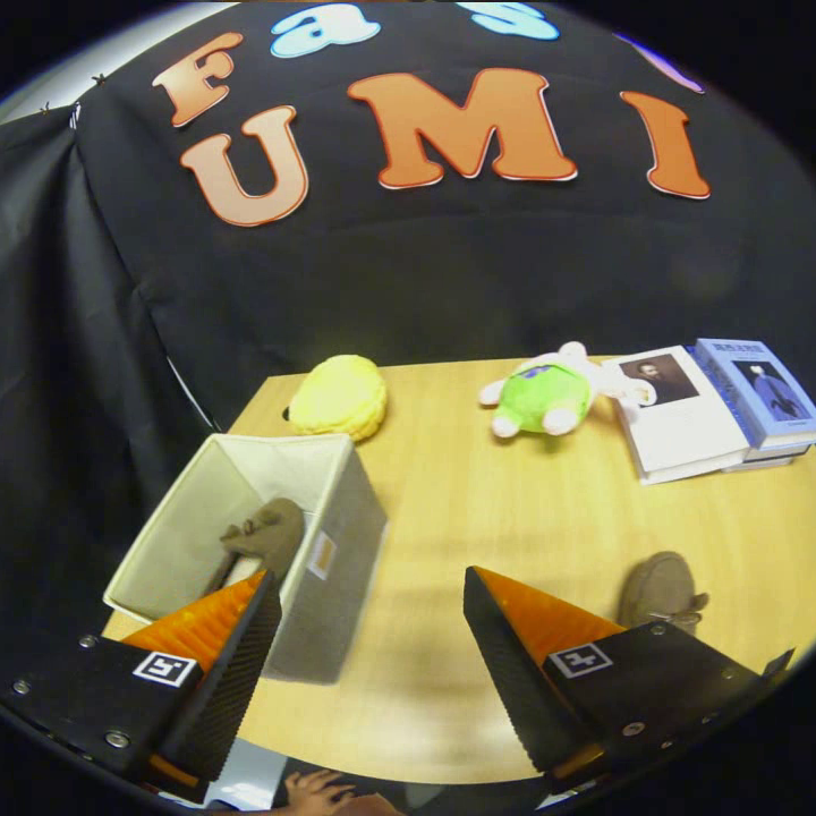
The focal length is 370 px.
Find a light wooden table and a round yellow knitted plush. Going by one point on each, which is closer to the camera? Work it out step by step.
Light wooden table: pixel (494, 510), depth ≈ 43.3 cm
Round yellow knitted plush: pixel (339, 397), depth ≈ 54.2 cm
Depths: 43.3 < 54.2
Closer: light wooden table
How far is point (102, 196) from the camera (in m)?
0.63
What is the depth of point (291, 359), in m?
0.92
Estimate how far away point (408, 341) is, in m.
0.79
